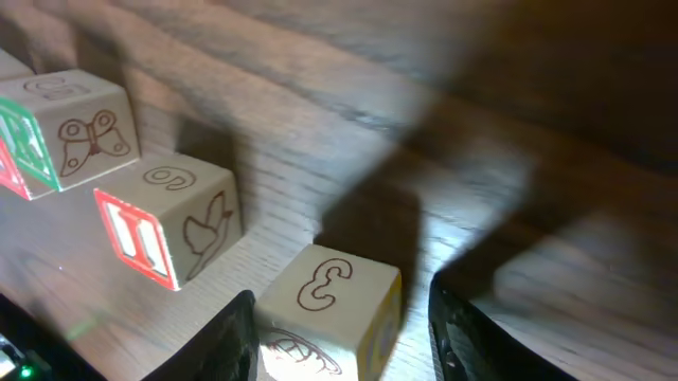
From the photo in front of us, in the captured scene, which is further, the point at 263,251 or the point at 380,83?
the point at 263,251

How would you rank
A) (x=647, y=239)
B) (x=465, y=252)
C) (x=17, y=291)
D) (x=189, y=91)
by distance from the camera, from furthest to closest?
1. (x=17, y=291)
2. (x=189, y=91)
3. (x=465, y=252)
4. (x=647, y=239)

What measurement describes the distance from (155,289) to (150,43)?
0.470 feet

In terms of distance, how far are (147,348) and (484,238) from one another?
0.886 feet

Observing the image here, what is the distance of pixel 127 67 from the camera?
4.56 inches

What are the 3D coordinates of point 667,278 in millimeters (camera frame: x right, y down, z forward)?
(64, 17, 66)

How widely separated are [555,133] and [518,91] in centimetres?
1.1

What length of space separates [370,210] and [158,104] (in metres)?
0.08

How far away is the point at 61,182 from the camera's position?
0.11 metres

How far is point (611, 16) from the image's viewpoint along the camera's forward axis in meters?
0.05

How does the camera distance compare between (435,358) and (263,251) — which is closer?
(435,358)

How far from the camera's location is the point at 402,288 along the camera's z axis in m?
0.10

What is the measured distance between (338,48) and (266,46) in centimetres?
2.0

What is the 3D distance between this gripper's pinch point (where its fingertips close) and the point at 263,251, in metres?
0.04

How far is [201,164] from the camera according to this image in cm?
11.6

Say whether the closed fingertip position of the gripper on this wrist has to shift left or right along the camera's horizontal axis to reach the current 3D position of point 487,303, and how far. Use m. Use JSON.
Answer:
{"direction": "right", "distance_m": 0.040}

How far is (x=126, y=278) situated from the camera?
209 mm

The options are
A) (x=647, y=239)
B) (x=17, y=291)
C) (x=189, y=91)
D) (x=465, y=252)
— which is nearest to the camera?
(x=647, y=239)

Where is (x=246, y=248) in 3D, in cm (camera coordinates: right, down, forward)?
(-3.4, 2.3, 13.1)

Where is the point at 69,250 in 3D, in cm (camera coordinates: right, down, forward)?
(-18.8, 4.3, 24.0)

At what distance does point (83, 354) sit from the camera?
1.261 feet

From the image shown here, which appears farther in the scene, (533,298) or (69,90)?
(69,90)

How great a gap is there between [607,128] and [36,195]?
183 mm

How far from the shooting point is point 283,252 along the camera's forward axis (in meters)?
0.12

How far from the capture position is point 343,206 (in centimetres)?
9.8

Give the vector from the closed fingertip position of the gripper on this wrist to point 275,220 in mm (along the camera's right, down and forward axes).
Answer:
(-20, -24, 20)

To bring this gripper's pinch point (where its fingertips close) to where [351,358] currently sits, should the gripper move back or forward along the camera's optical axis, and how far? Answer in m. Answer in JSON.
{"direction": "back", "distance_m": 0.017}
